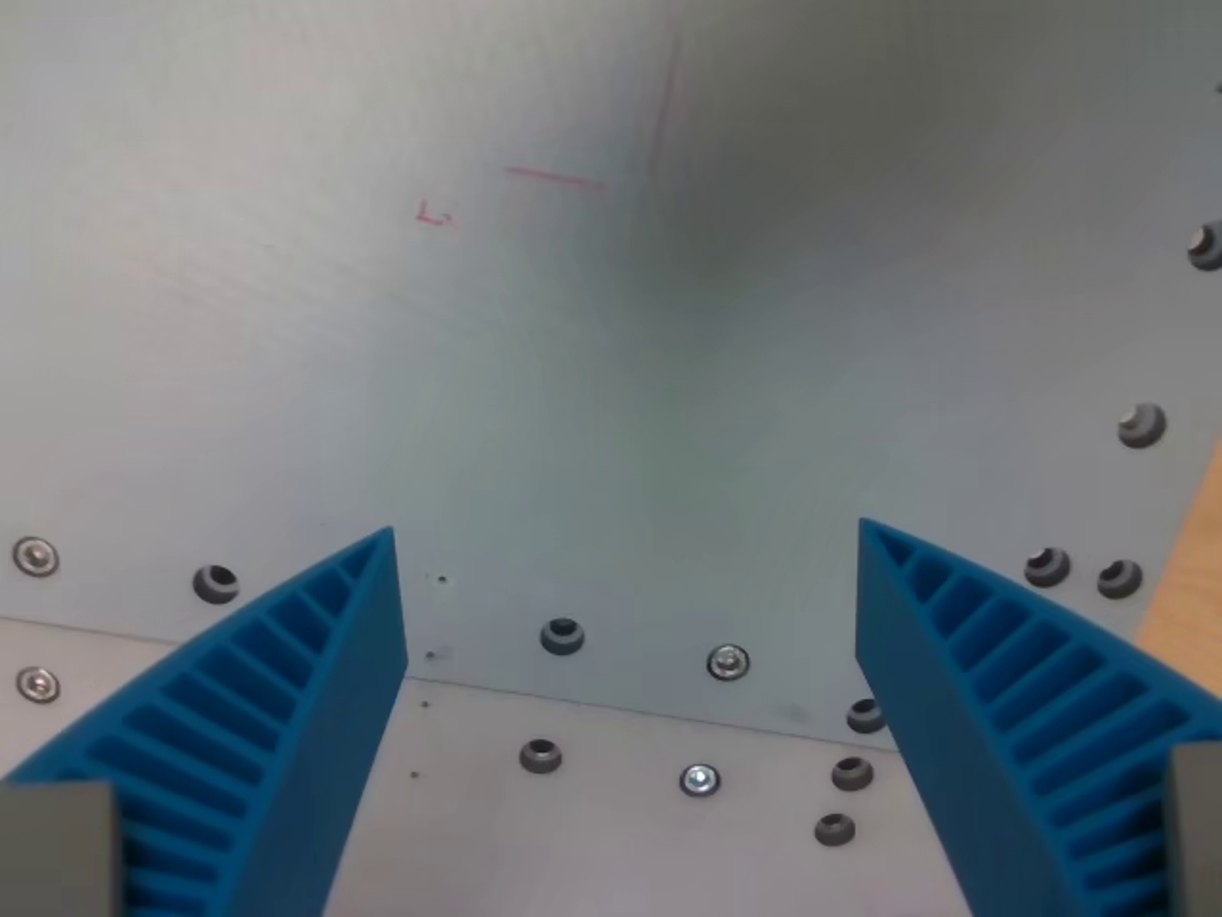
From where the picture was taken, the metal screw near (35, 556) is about 47 cm away.
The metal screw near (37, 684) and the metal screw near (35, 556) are 6 cm apart.
